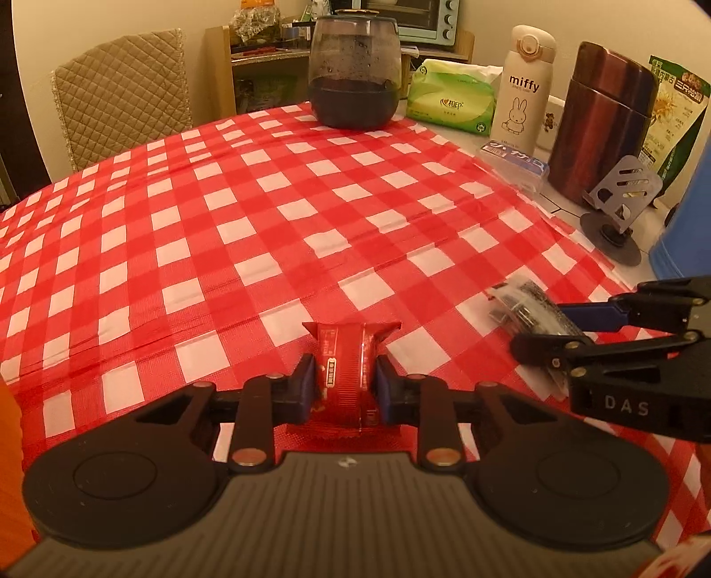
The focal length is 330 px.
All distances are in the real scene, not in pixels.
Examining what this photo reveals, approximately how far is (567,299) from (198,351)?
26.0cm

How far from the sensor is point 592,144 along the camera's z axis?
0.28 metres

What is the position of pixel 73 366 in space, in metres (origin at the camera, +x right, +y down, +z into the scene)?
(-0.179, 0.056, 0.157)

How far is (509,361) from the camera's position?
0.584 feet

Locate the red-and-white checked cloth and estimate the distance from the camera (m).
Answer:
[249,231], 0.253 m

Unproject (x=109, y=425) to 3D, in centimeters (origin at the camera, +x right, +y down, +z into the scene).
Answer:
(-5.8, 3.5, 6.0)

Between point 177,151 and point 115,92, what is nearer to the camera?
point 177,151

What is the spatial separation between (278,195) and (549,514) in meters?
0.29

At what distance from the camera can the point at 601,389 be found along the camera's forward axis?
94mm

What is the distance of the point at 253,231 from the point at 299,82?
117.6 centimetres

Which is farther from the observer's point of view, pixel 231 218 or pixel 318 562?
pixel 231 218

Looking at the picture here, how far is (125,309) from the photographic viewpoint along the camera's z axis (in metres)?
0.19

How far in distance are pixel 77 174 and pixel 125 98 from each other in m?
0.58

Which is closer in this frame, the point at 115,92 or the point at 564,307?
the point at 564,307

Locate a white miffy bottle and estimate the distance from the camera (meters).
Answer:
(525,89), 0.315 meters

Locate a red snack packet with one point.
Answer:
(345, 369)

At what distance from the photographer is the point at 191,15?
0.78 m

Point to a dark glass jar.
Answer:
(353,74)

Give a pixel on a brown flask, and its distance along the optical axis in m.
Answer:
[605, 120], 0.249 m

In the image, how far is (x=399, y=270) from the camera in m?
0.23

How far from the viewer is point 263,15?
0.78m

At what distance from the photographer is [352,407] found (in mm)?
128

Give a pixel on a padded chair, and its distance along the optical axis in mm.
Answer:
(122, 96), 701 mm
